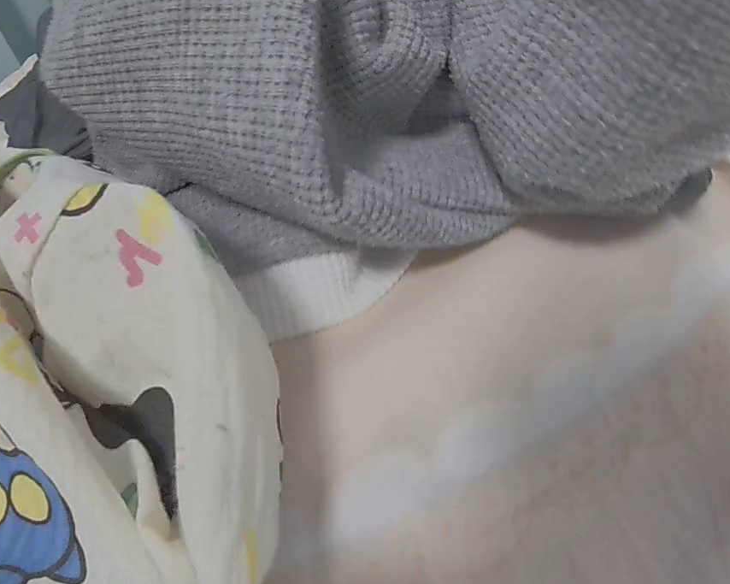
How far into the scene is the spot at (454, 571), counting from the camera? Measure in meters. Use a full sentence. -> The distance from the camera to the spot at (454, 571) comes out to 0.083 m.
Estimate how far from the lens the spot at (424, 528) is. Measure in meters. Use a full sentence. -> The z-distance from the camera to the spot at (424, 528) is 0.090 m.
What's the depth to the spot at (588, 413)? Measure in meters. Use a full sentence. -> In camera coordinates, the spot at (588, 413) has a depth of 0.107 m.
quick q: the spot at (131, 365) under 0.14 m from the cam? Answer yes or no. -> Yes.
the depth at the spot at (375, 192)? Measure in meters. Use a full sentence. -> The estimated depth of the spot at (375, 192) from the camera is 0.116 m.
i need the depth for the spot at (292, 164)
Measure in meters. Use a full sentence. -> The camera is separated from the spot at (292, 164) by 0.101 m.
So how far is the spot at (134, 136) from the spot at (292, 164)? Measure in meters. Use a full sentence. -> A straight line from the spot at (134, 136) to the spot at (292, 164) would be 0.059 m long.
